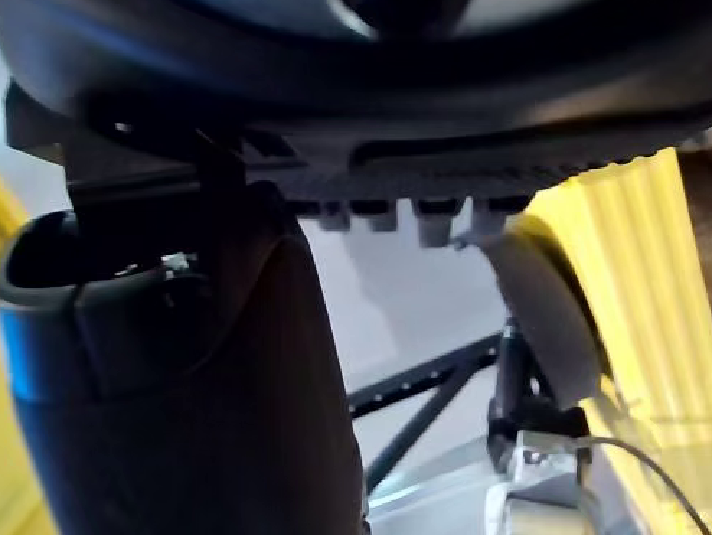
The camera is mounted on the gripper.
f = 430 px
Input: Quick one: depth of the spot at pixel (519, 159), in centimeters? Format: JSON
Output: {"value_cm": 6.7}
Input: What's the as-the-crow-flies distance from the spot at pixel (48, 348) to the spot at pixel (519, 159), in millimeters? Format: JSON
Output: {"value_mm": 66}
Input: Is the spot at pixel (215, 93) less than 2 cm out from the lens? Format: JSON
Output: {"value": false}
